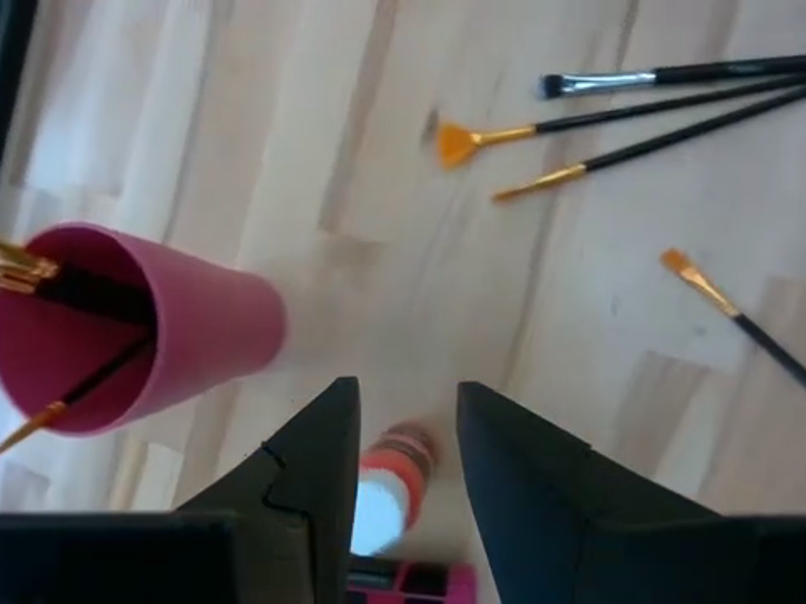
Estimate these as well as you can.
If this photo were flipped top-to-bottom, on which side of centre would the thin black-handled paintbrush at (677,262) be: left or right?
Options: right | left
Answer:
right
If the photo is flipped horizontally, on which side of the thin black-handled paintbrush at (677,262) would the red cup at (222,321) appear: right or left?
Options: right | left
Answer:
right
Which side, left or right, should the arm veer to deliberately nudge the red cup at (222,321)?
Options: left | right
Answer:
left
